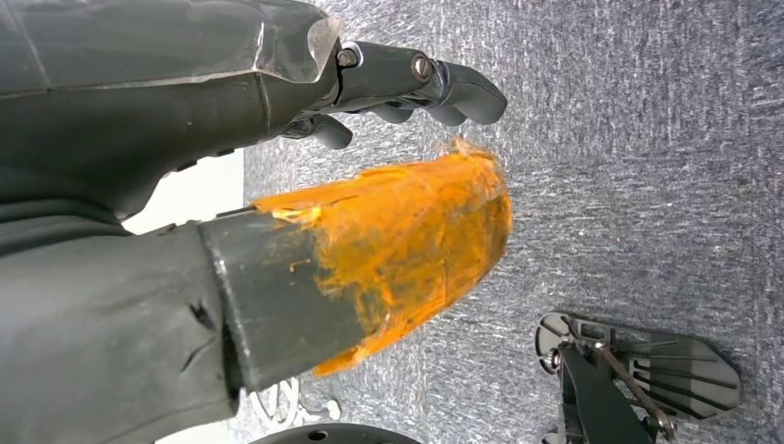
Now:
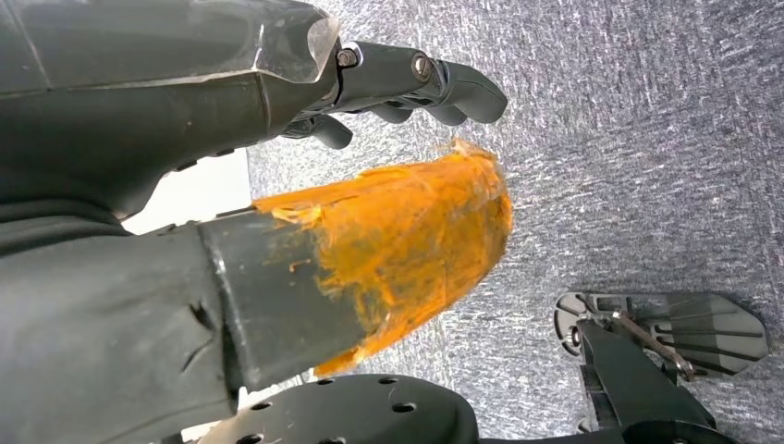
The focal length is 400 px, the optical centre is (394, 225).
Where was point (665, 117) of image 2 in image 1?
[682, 155]
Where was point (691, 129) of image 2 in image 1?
[706, 172]
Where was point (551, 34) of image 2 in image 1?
[581, 46]
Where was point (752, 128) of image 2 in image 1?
[768, 183]
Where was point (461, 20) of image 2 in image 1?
[489, 13]
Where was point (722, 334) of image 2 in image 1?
[698, 379]
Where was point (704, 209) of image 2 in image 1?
[704, 255]
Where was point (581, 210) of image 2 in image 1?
[580, 233]
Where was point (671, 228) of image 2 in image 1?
[667, 268]
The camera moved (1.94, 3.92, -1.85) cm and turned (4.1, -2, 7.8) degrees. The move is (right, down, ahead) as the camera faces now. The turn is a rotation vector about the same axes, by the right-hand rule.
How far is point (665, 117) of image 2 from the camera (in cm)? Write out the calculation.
Same point in image 1: (682, 155)
Lens distortion: small
Corrected for the turn = (682, 155) rotated by (-4.1, 2, -7.8) degrees = (689, 143)
Parallax in y = 143 - 117 = 26 px
Pixels from centre = 143 - 225 = -82 px
Depth = (focal length * move down - pixels from centre * move ahead) / parallax = (400 * 3.92 - (-82) * (-1.85)) / 26 = (1568 - 151.7) / 26 = 1416.3 / 26 = 54.5 cm
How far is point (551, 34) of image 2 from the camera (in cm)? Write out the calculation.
Same point in image 1: (581, 46)
Lens distortion: small
Corrected for the turn = (581, 46) rotated by (-4.1, 2, -7.8) degrees = (568, 53)
Parallax in y = 53 - 34 = 19 px
Pixels from centre = 53 - 225 = -172 px
Depth = (focal length * move down - pixels from centre * move ahead) / parallax = (400 * 3.92 - (-172) * (-1.85)) / 19 = (1568 - 318.2) / 19 = 1249.8 / 19 = 65.8 cm
